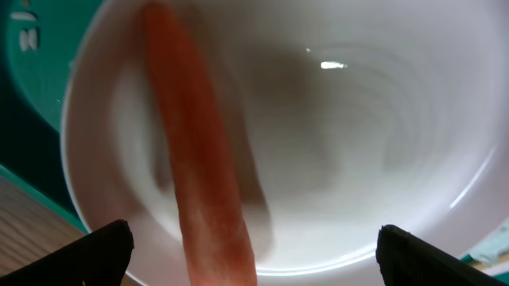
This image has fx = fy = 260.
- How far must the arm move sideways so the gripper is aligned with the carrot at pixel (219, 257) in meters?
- It's 0.013m left.
